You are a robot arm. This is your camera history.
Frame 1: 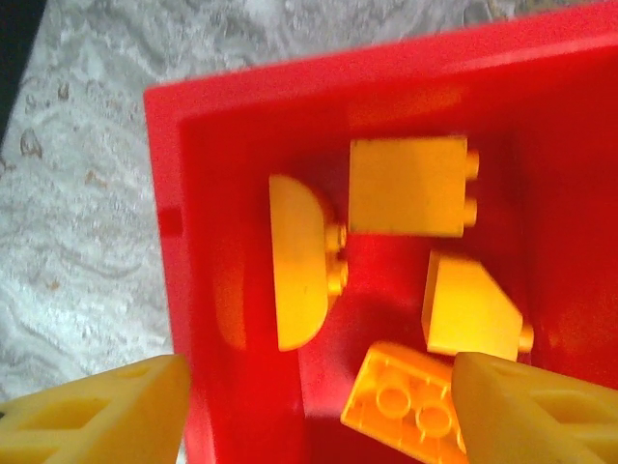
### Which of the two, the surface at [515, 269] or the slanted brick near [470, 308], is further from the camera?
surface at [515, 269]

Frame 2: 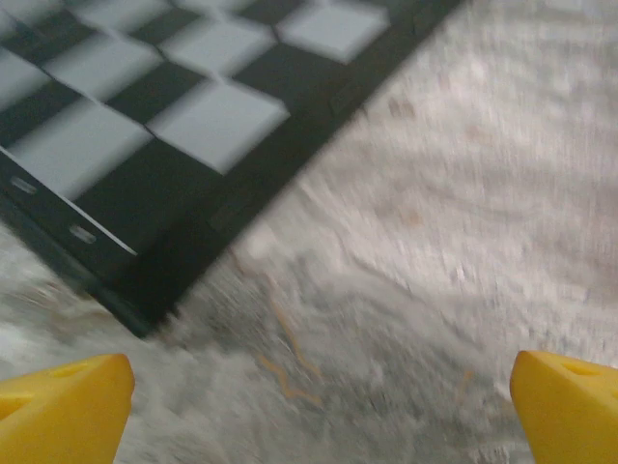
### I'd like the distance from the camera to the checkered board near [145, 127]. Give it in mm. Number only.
153

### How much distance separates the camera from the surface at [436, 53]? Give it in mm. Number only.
232

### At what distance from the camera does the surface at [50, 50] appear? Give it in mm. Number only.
194

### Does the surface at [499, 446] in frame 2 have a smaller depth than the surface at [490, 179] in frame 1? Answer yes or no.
yes

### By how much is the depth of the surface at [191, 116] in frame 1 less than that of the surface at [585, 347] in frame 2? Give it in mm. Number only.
37

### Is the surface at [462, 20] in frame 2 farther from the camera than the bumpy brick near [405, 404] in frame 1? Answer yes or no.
yes

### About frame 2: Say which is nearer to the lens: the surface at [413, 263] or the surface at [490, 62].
surface at [413, 263]

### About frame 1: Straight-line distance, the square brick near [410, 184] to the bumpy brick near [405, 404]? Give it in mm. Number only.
83

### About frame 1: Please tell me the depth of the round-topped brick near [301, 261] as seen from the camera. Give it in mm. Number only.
137

